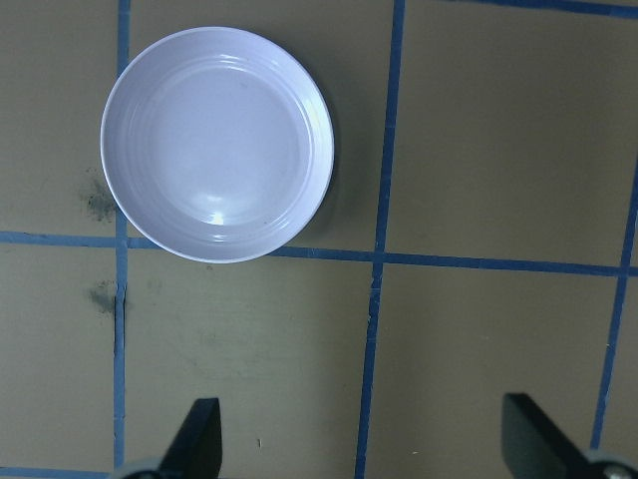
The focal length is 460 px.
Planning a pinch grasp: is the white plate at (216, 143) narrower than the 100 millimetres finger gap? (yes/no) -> No.
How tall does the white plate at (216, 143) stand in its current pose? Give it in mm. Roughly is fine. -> 24 millimetres.
